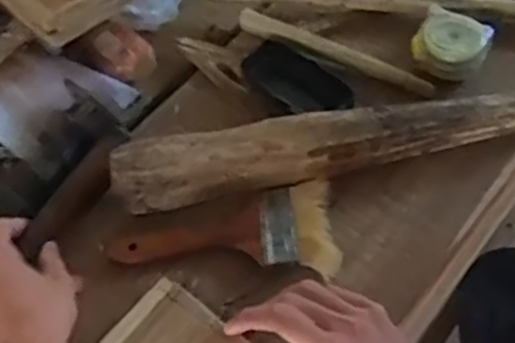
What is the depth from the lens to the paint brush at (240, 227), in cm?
57.8
